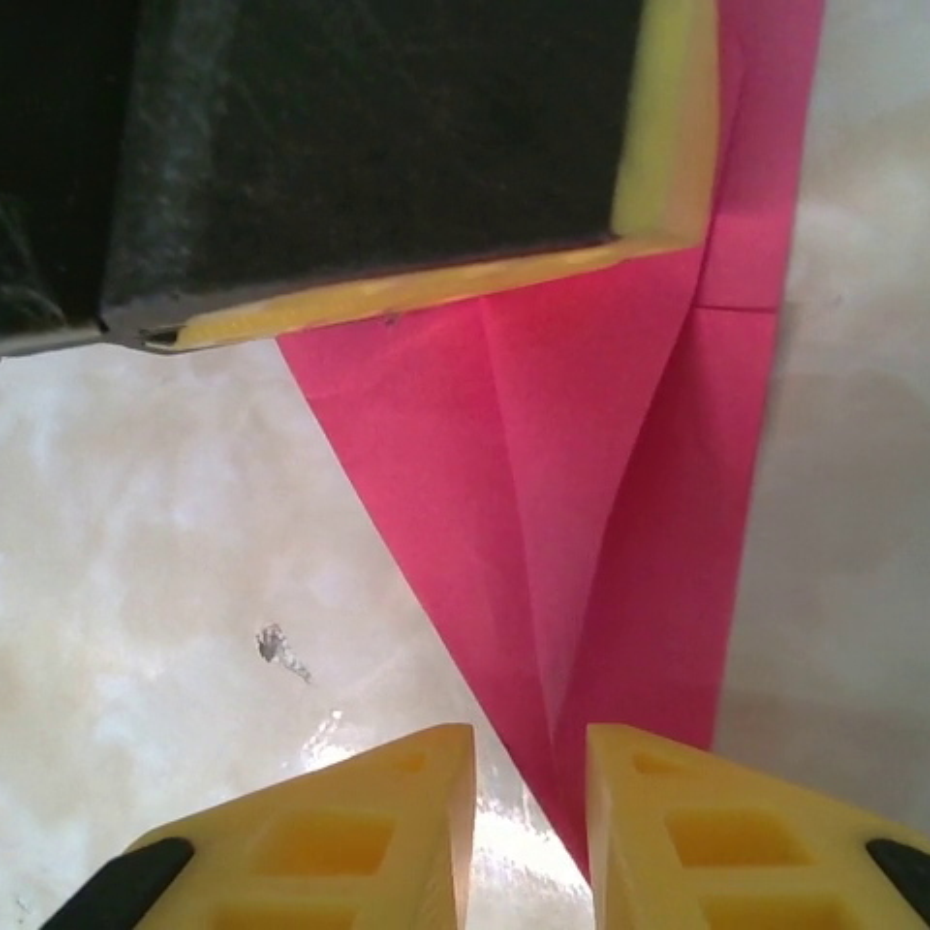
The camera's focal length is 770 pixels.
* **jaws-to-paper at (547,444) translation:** 0.2 cm to the right, 2.6 cm up and 3.7 cm forward
